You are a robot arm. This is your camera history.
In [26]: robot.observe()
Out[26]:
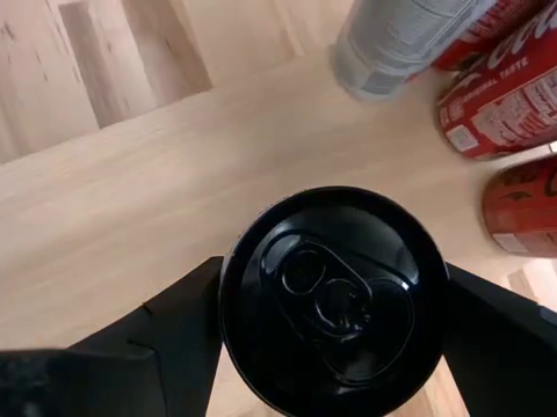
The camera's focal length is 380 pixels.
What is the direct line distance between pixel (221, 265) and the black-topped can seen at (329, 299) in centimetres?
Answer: 2.9 cm
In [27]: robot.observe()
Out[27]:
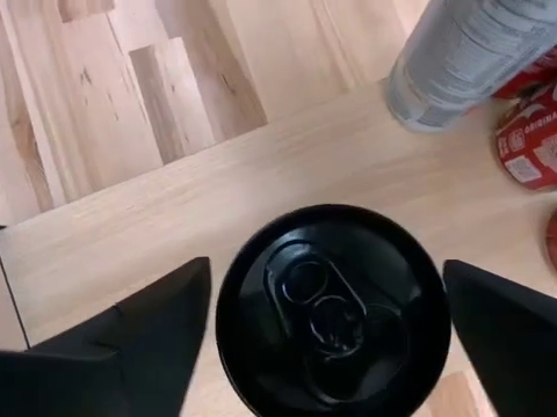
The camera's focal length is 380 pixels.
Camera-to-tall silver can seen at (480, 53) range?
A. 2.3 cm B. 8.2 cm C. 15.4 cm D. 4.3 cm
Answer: C. 15.4 cm
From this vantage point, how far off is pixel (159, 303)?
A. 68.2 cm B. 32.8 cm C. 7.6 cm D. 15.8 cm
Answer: C. 7.6 cm
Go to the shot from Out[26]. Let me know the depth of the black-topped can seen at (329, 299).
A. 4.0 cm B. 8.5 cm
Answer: B. 8.5 cm
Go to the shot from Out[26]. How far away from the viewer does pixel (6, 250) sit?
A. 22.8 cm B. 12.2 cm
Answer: A. 22.8 cm
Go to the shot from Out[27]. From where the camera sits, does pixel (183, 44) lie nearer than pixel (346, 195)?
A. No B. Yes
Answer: A. No
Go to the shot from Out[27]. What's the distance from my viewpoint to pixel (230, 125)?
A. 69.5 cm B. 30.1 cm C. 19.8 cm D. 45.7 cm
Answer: B. 30.1 cm
